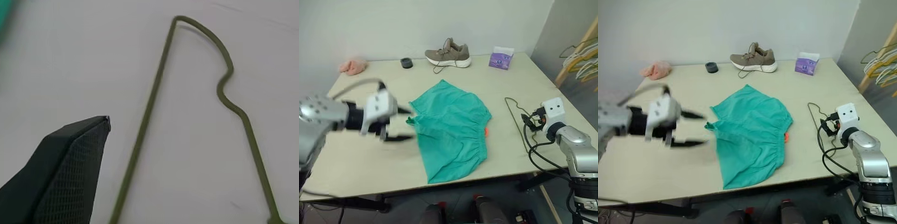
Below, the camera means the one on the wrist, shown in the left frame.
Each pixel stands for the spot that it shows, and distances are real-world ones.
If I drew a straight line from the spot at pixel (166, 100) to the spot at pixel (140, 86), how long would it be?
19 mm or so.
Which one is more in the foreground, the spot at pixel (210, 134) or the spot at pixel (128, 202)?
The spot at pixel (128, 202) is nearer the lens.
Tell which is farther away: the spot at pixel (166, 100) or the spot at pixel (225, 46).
The spot at pixel (225, 46) is the more distant one.
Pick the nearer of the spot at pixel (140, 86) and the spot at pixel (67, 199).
The spot at pixel (67, 199) is closest.
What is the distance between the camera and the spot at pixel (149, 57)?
Depth: 232 mm.
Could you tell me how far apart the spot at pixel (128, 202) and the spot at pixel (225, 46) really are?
153 mm
